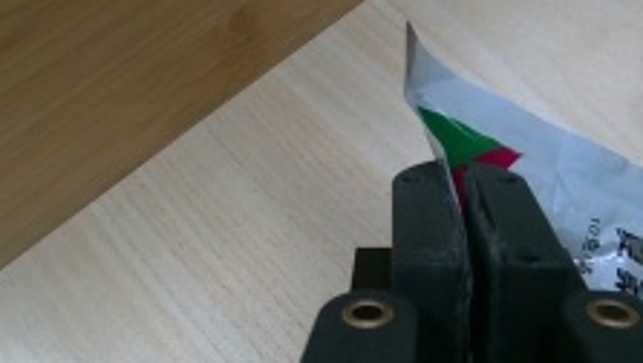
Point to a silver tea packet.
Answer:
(595, 223)

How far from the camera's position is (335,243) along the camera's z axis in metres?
0.14

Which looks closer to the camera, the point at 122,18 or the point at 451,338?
the point at 451,338

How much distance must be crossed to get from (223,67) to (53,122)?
0.124 feet

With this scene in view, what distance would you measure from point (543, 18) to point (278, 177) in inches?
3.08

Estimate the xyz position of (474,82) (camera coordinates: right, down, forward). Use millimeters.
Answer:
(37, -24, 148)

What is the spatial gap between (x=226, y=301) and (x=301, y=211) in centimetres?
2.5

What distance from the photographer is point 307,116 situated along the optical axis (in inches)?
5.91

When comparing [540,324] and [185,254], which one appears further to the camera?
[185,254]

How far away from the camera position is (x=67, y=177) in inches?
5.40

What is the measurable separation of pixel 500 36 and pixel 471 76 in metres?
0.01

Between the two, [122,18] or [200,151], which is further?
[200,151]

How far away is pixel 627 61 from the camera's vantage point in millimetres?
145

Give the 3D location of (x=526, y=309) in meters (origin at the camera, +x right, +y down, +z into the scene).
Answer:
(0.025, 0.016, 0.074)

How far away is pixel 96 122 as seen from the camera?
0.432 feet

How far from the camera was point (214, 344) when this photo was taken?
0.425 ft

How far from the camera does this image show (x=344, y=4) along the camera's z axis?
158mm

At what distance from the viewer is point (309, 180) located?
5.62 inches
